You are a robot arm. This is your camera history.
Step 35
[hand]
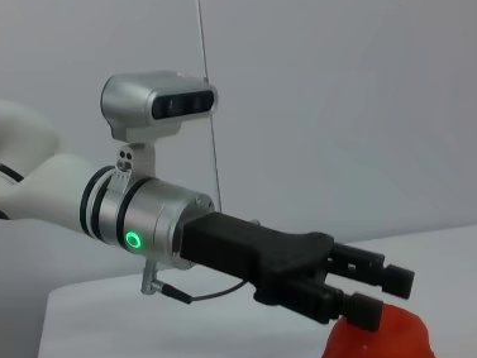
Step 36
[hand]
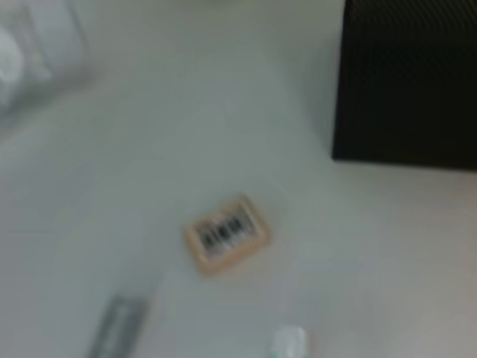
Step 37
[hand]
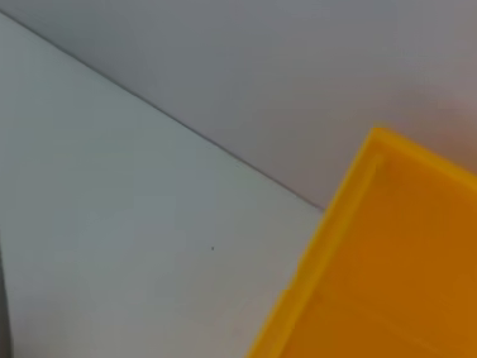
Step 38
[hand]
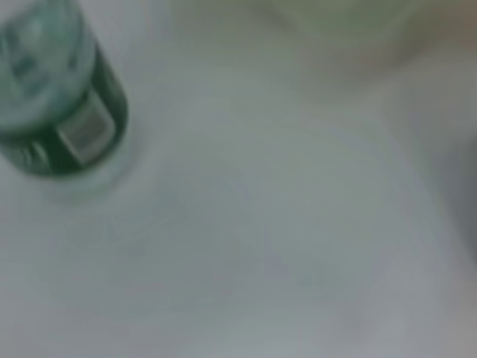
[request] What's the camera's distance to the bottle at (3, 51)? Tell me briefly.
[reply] Roughly 243 mm from the viewpoint.
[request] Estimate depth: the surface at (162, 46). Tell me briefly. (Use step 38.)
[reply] 372 mm.
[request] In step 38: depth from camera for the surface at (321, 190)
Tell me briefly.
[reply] 336 mm from the camera.
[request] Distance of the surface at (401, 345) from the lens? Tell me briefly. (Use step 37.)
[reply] Depth: 392 mm.
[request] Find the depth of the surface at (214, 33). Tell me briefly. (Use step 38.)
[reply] About 372 mm from the camera.
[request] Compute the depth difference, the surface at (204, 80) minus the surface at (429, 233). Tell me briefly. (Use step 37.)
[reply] The gap is 62 mm.
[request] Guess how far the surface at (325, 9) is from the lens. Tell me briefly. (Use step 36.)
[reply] 365 mm.
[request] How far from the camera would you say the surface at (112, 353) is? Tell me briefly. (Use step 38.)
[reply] Somewhere near 316 mm.
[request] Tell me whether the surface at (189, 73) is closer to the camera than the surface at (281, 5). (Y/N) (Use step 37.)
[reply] N.
